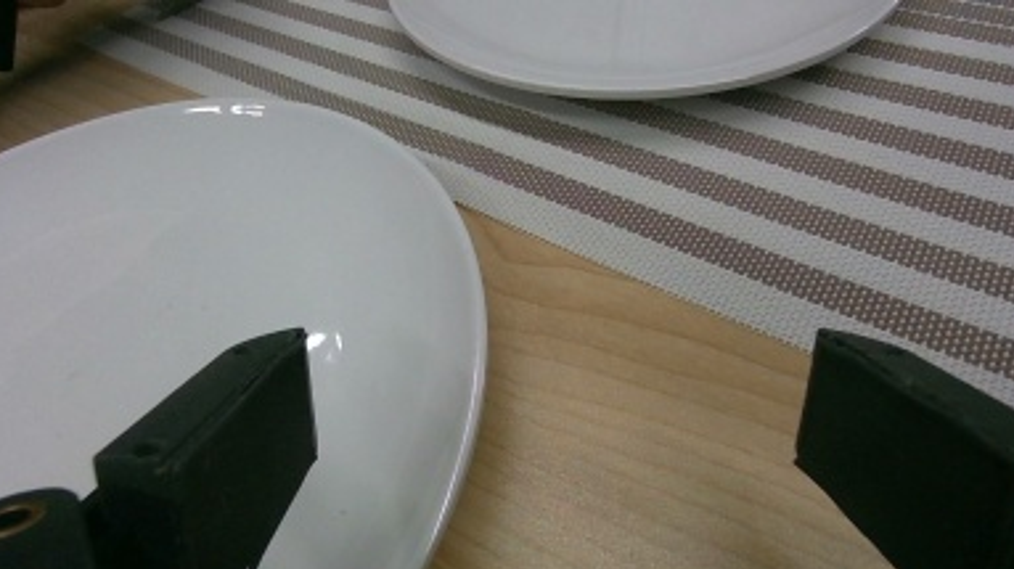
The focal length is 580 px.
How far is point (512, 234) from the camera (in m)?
0.172
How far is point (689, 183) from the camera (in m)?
0.175
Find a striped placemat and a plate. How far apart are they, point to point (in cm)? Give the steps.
Striped placemat: pixel (837, 197), depth ≈ 16.5 cm
Plate: pixel (604, 48), depth ≈ 21.2 cm
Gap across the image ≈ 8.8 cm
Depth gap = 21.2 - 16.5 = 4.7 cm
Total distance = √(gap across the image² + depth gap²) = √(8.8² + 4.7²) = 10.0 cm
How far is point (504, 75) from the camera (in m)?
0.187
